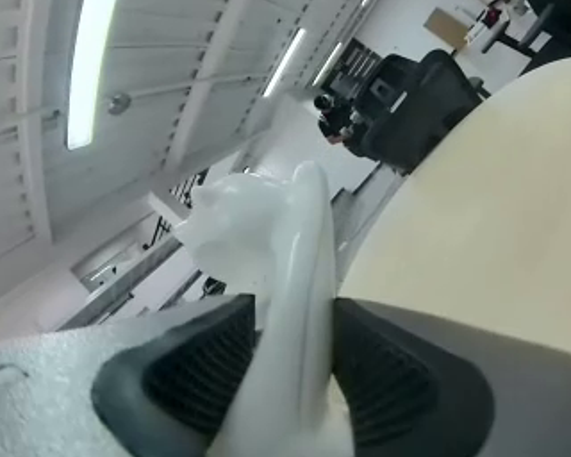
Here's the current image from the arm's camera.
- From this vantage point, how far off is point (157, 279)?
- 5.30 m
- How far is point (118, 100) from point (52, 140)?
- 0.67 m
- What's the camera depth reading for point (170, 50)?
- 1.94 m
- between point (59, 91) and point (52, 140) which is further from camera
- point (52, 140)
